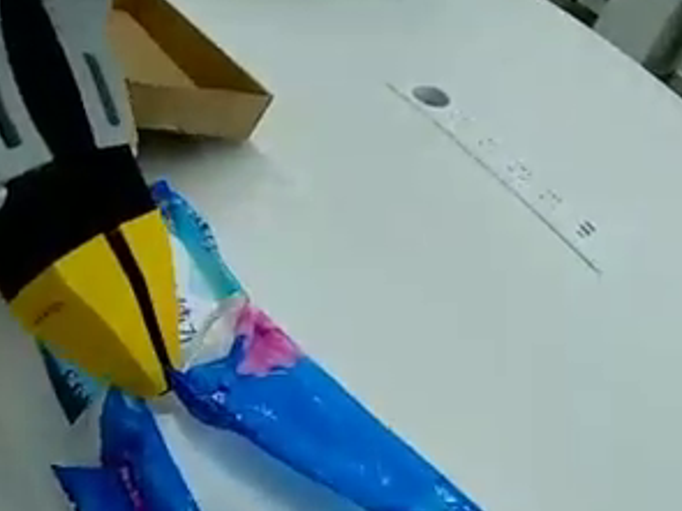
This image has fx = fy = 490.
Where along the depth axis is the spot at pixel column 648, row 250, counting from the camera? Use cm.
approximately 40.9 centimetres
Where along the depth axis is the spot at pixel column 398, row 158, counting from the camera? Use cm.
approximately 41.7 centimetres
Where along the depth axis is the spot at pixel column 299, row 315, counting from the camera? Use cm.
approximately 30.4 centimetres
